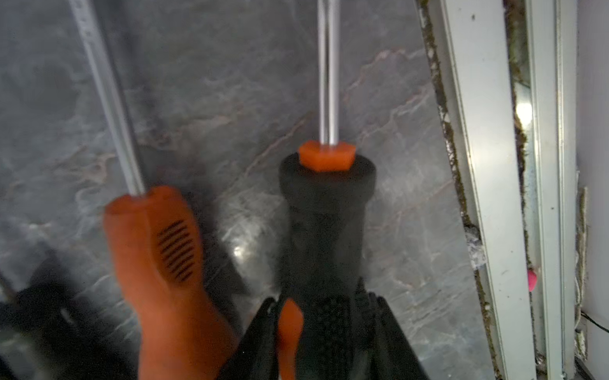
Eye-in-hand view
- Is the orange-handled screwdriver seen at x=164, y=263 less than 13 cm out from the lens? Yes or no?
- Yes
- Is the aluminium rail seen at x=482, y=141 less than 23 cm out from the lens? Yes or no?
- Yes
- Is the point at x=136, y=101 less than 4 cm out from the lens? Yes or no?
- No
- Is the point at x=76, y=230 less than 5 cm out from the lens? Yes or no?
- No
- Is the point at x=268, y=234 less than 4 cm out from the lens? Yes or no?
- No
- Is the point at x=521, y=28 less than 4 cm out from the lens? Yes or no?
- No
